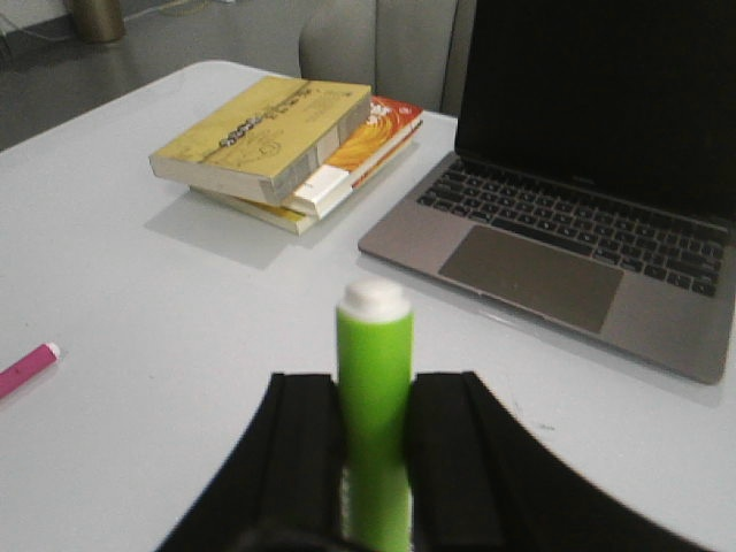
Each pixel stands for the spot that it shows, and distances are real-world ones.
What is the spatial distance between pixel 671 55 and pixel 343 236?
0.34m

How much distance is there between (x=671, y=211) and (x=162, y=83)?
68.3cm

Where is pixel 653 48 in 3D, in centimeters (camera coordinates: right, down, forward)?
(26.0, -19.2, 51.4)

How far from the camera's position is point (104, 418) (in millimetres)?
388

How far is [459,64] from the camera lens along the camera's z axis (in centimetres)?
103.5

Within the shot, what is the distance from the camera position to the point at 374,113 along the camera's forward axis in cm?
67.4

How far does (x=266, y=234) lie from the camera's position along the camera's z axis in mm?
551

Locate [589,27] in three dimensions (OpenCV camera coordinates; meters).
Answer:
(0.210, -0.220, 0.534)

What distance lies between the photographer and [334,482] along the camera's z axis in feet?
0.29

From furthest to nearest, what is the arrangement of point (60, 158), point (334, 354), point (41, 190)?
point (60, 158) > point (41, 190) > point (334, 354)

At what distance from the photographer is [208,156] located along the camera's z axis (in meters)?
0.55

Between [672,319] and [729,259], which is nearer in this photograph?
[672,319]

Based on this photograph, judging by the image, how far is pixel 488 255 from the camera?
0.52 meters

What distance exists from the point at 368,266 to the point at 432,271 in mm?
59

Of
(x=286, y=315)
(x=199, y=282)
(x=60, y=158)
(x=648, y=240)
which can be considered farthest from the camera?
(x=60, y=158)

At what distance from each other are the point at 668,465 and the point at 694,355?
10.2 centimetres

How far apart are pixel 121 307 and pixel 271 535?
1.447 feet

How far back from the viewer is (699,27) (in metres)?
0.49

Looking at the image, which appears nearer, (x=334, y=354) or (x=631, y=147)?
(x=334, y=354)

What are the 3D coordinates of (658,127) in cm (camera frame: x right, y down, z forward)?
(27.9, -12.8, 54.1)

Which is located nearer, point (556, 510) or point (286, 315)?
point (556, 510)

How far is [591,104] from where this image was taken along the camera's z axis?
0.56m

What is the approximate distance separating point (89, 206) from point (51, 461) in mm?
300
